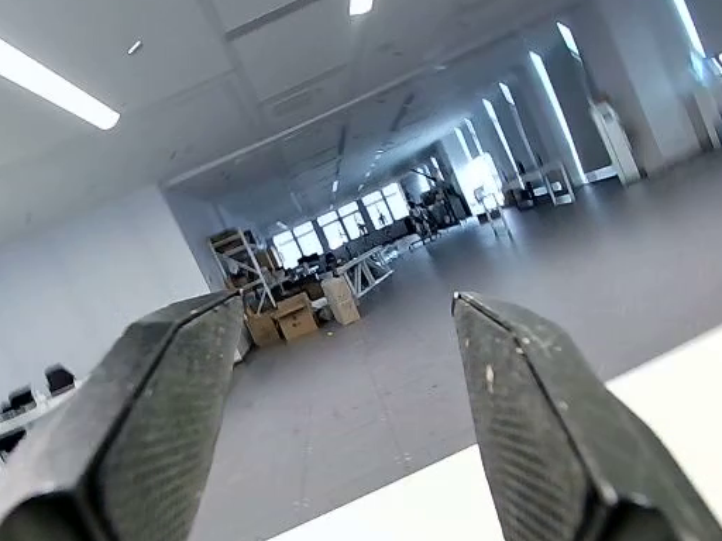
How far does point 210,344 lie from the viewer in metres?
0.082

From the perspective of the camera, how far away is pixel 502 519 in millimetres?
75

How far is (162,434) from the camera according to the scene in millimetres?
63

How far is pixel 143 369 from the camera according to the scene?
0.204 feet

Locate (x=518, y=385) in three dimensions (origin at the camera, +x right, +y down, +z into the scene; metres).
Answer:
(0.025, 0.018, 0.067)

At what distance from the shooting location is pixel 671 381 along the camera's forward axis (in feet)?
1.393

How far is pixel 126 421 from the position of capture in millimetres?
55

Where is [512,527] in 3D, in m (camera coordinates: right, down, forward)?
(0.025, 0.043, 0.070)

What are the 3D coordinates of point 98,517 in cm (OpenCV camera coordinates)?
(-3.1, 2.9, 5.0)

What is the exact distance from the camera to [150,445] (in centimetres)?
6.0

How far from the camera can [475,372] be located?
84 millimetres

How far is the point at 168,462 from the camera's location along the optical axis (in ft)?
0.211

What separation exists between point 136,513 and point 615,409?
2.59 inches
